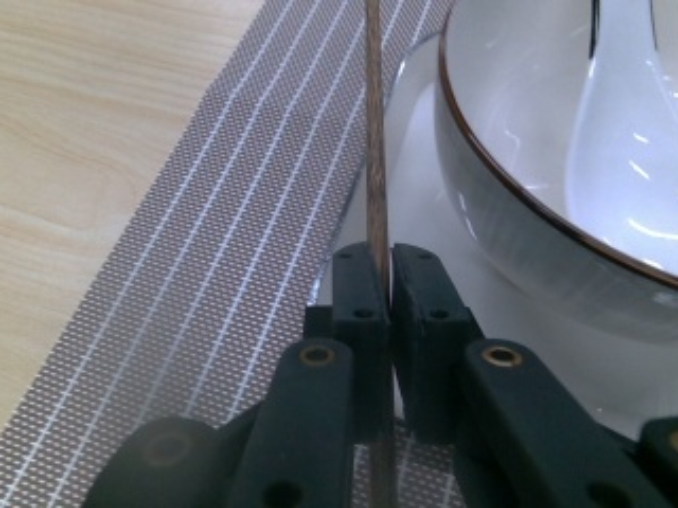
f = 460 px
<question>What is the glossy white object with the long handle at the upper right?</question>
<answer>It is a white spoon.</answer>
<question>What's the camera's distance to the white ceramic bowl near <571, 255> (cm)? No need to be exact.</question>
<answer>8</answer>
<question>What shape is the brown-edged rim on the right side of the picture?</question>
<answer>Curved and round</answer>
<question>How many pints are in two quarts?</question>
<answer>There are four pints in two quarts.</answer>
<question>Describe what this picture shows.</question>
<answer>A black gripper holds a thin brown stick above a grey striped woven mat on a wooden table, beside a white bowl with a spoon in it on a plate.</answer>
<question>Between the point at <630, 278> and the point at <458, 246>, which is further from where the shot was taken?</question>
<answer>point at <458, 246></answer>
